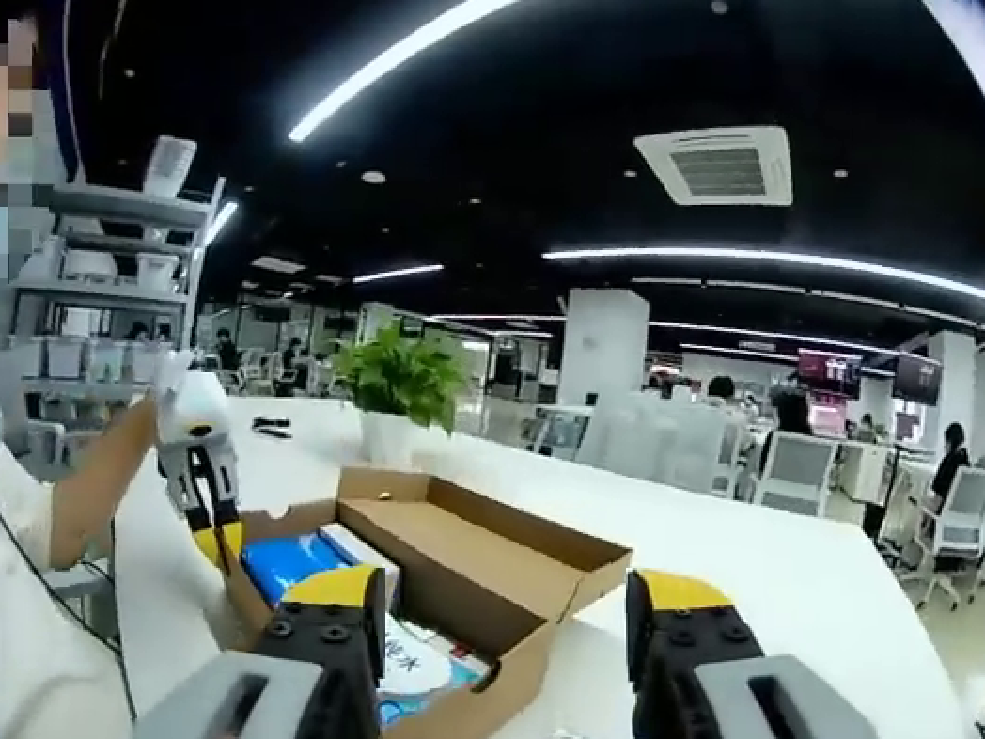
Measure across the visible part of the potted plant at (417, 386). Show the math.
Physical size: about 26.6 cm
Endpoints: (362, 413), (460, 366)
Size in the image = sqrt((460 - 362)^2 + (413 - 366)^2) = 109 px
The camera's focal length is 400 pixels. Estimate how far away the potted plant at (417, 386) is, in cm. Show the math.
Depth = focal length * physical size / size in the image = 400 * 26.6 / 109 = 97.6 cm
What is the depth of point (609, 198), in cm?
301.4
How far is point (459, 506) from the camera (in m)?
0.50
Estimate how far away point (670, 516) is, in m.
0.78
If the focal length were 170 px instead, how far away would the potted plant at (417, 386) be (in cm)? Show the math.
Depth = focal length * physical size / size in the image = 170 * 26.6 / 109 = 41.5 cm
